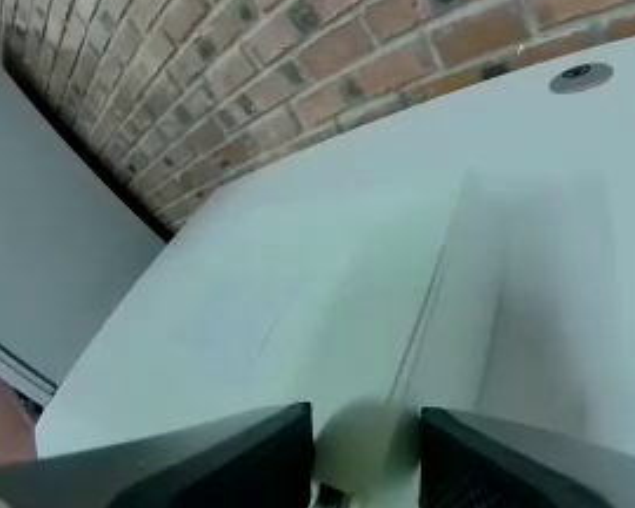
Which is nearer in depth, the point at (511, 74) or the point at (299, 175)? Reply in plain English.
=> Should be the point at (511, 74).
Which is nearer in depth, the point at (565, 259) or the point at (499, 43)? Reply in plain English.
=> Should be the point at (565, 259).
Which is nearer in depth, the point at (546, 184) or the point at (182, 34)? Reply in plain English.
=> Should be the point at (546, 184).
